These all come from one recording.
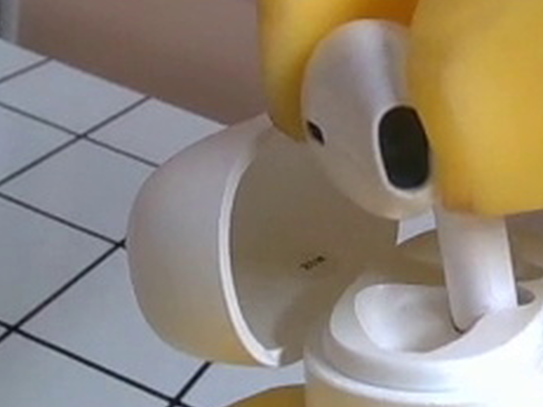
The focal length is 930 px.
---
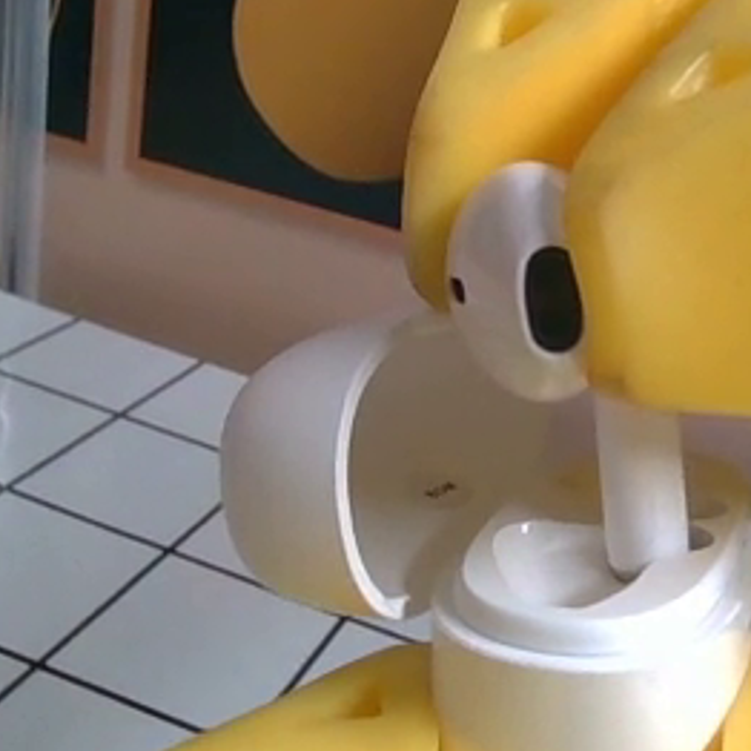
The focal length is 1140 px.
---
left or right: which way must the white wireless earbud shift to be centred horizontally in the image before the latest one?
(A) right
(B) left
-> B
